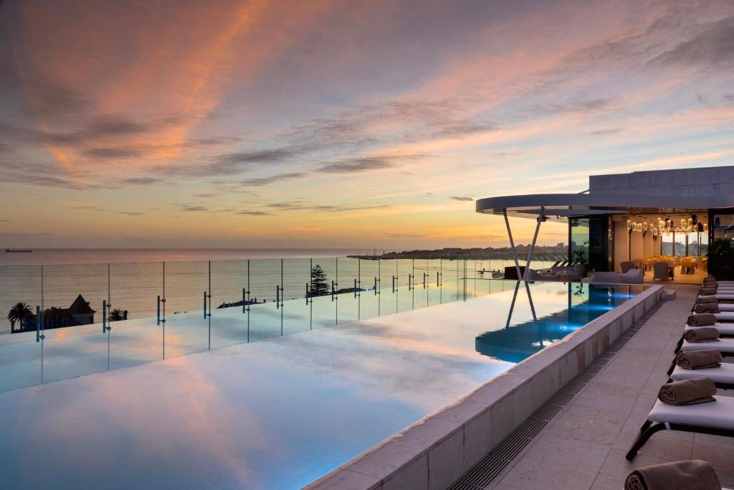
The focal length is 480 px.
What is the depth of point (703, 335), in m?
5.316
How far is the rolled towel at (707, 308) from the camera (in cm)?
747.3
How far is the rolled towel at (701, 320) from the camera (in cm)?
619.5
